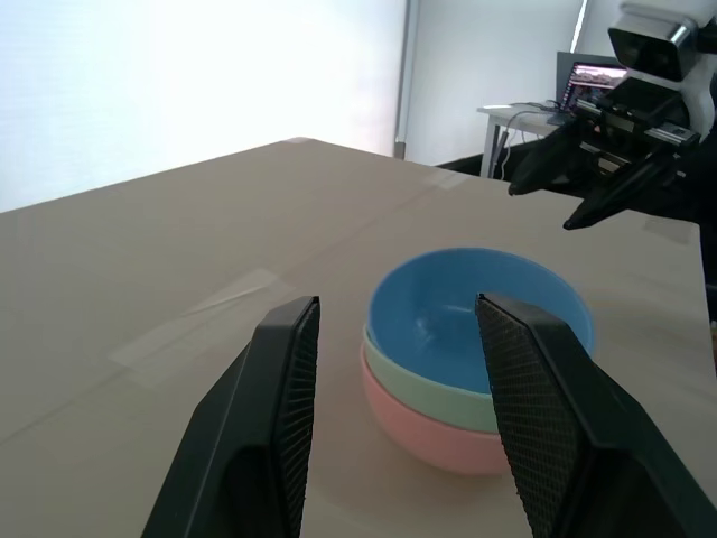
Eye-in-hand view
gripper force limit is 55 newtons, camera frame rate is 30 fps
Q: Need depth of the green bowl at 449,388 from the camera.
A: 208 mm.
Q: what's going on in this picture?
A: a gripper's dark fingers are around a stack of three nested bowls on a brown tabletop, with another robot gripper and a desk with a screen in the background.
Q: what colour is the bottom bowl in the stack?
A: pink
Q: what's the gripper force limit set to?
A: the gripper force limit is 55 newtons.
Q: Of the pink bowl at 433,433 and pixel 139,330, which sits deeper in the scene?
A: Pixel 139,330.
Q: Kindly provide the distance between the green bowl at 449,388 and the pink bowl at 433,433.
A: 32 mm.
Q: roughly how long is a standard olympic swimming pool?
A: an olympic swimming pool is 50 metres long.
